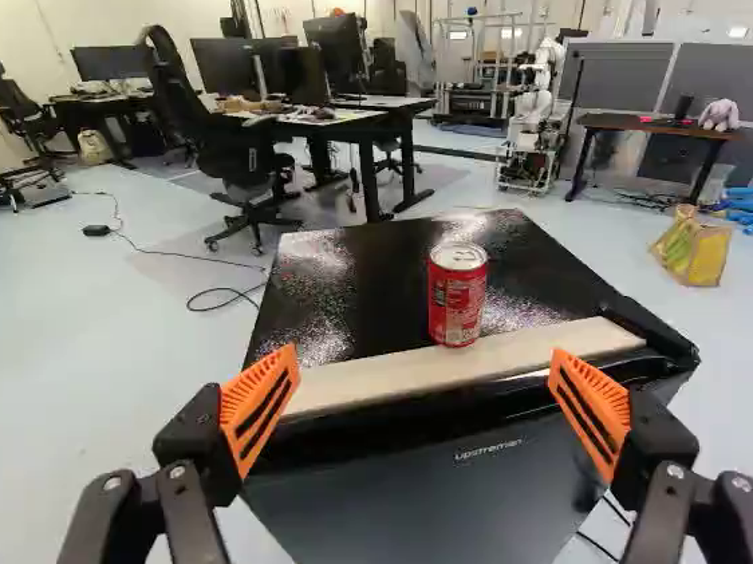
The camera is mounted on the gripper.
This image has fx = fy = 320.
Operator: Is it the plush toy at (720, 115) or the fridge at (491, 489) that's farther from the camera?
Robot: The plush toy
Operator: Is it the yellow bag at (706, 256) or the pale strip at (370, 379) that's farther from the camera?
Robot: The yellow bag
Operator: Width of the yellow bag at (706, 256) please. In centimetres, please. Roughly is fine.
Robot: Approximately 39 cm
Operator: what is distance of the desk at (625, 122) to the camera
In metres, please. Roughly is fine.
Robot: Approximately 2.54 m
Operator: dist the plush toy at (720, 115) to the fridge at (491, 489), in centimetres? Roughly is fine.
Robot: Approximately 310 cm
